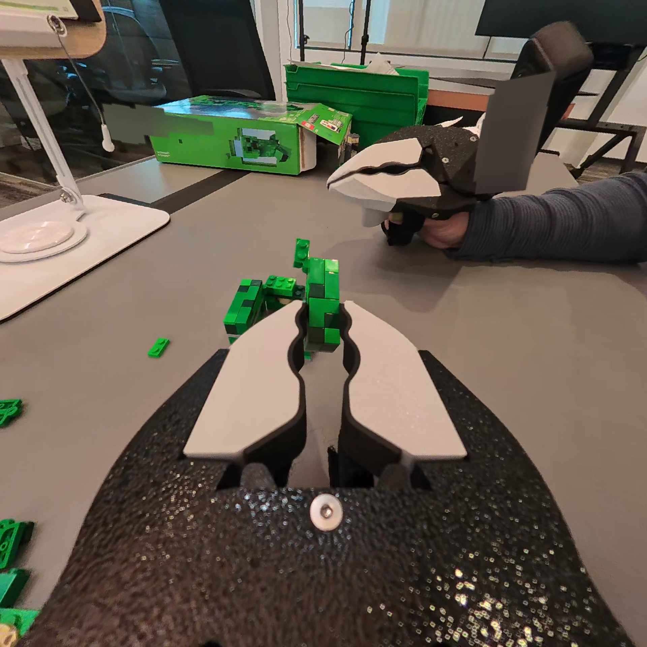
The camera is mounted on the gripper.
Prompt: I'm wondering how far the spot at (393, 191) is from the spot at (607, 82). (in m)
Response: About 4.053 m

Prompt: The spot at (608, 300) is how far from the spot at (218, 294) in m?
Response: About 0.384 m

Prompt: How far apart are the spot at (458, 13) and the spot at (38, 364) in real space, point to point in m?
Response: About 4.483 m

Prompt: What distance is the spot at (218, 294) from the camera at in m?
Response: About 0.253 m

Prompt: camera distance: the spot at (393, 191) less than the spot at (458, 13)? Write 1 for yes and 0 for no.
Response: 1

